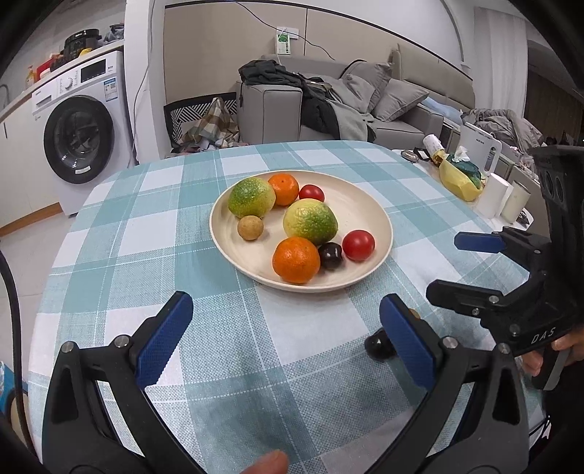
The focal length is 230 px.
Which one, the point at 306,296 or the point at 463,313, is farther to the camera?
the point at 306,296

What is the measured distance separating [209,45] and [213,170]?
4.557ft

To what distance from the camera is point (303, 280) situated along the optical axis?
0.181 metres

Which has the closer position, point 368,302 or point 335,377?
point 335,377

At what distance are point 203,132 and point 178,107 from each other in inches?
11.16

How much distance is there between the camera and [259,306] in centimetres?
18.1

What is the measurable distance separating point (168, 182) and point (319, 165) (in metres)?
0.268

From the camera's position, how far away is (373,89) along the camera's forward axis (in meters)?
1.138

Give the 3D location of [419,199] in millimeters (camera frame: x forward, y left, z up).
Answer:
(334, -229, 50)

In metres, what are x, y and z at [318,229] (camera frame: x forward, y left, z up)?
(0.200, -0.029, -0.001)

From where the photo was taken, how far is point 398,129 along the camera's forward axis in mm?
1160

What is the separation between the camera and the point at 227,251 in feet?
0.692

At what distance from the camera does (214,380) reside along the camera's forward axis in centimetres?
12.8

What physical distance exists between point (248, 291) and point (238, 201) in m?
0.095

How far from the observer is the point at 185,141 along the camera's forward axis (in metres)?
1.398

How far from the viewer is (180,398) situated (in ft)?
0.366

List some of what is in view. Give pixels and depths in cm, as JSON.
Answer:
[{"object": "dark plum", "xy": [330, 256], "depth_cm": 19.9}, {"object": "cream plate", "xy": [369, 218], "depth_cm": 26.2}, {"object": "small brown fruit", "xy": [250, 227], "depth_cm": 22.1}, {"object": "yellow bag", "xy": [457, 180], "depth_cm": 51.2}, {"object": "grey sofa", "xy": [272, 112], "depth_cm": 88.0}]

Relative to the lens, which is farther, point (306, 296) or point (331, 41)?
point (331, 41)
